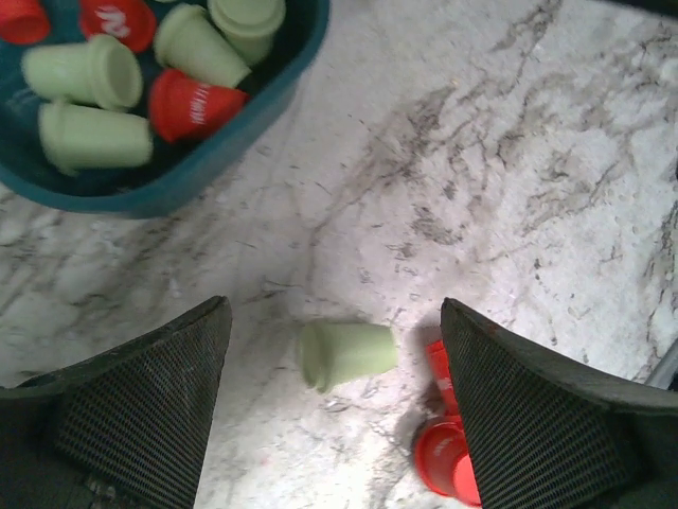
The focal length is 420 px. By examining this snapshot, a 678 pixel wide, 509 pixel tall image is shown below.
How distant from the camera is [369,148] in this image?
247 mm

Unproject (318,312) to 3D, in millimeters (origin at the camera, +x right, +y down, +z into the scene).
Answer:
(-11, 31, 228)

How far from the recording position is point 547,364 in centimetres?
8.5

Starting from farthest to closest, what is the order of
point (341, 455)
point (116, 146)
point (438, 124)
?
point (438, 124) > point (341, 455) > point (116, 146)

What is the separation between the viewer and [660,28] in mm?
296

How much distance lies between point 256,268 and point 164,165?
74 millimetres

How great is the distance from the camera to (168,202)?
183 mm

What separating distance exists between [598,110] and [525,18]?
0.079 metres

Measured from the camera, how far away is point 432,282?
0.241 meters

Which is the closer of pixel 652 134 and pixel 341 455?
pixel 341 455

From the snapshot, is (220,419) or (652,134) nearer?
(220,419)

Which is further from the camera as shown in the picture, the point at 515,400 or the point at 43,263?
the point at 43,263

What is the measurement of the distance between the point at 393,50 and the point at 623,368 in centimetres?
24.3

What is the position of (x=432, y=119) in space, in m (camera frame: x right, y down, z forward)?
(0.058, -0.085, 0.257)

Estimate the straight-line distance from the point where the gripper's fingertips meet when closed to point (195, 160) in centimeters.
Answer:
7.6

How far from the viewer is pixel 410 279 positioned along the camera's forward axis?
23.9 cm

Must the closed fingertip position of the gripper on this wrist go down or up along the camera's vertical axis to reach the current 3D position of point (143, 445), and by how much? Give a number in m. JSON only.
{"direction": "down", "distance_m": 0.023}

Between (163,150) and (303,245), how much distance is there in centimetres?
9.1

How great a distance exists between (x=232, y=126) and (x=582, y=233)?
22.2cm

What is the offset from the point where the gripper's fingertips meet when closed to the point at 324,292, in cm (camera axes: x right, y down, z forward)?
(-0.1, 0.2, 8.0)

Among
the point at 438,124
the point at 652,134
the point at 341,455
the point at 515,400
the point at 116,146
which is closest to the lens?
the point at 515,400

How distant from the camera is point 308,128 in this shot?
243mm

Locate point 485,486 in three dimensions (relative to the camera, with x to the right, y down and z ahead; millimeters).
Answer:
(37, 57, 102)

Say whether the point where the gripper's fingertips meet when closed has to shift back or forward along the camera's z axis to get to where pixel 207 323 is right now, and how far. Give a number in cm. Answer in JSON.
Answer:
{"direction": "back", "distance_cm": 2.4}

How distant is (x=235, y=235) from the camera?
0.744 ft

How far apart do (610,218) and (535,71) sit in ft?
0.358

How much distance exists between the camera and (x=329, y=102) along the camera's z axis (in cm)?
24.7
